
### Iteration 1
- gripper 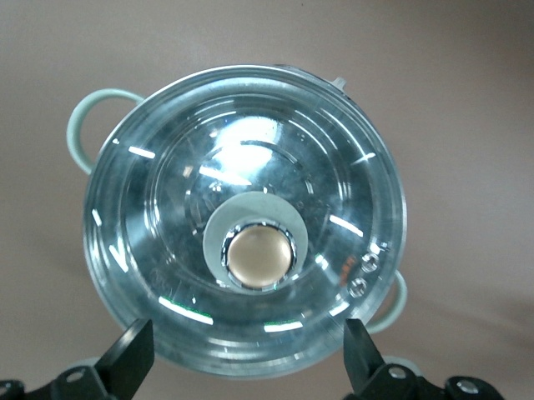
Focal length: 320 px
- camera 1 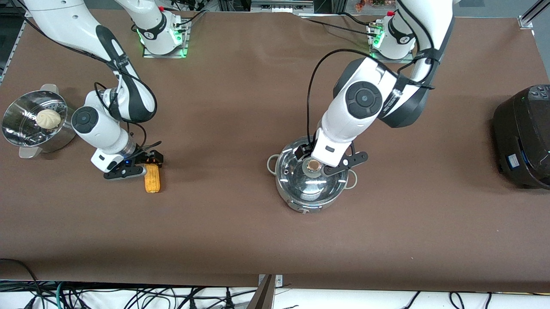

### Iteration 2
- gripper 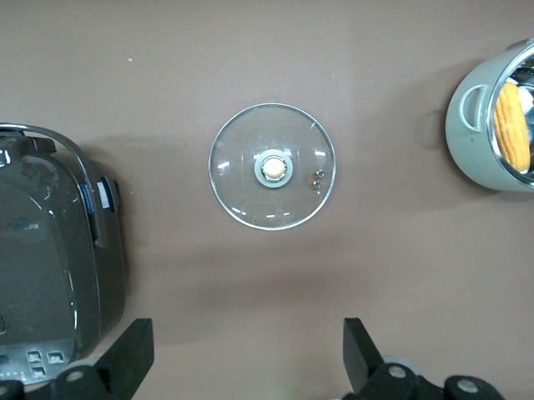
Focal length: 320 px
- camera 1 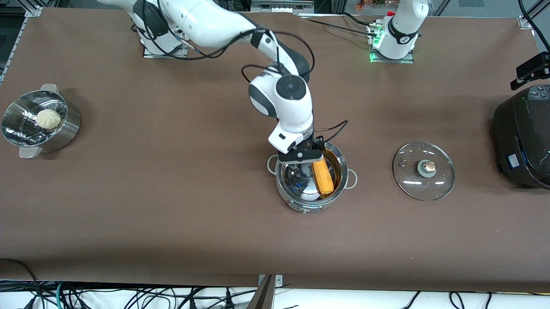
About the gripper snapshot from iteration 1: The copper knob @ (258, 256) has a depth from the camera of 191 mm.
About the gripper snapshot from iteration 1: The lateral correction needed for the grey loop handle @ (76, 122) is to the left.
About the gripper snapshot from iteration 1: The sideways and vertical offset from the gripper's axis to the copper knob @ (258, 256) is 4 mm to the right and 29 mm up.
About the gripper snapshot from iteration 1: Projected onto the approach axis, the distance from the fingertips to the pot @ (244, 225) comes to 33 mm.
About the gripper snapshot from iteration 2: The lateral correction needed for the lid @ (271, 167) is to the right.
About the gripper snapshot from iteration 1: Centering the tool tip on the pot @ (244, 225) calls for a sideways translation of 4 mm to the left.
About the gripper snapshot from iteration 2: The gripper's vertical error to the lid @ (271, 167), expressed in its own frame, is 91 mm up.
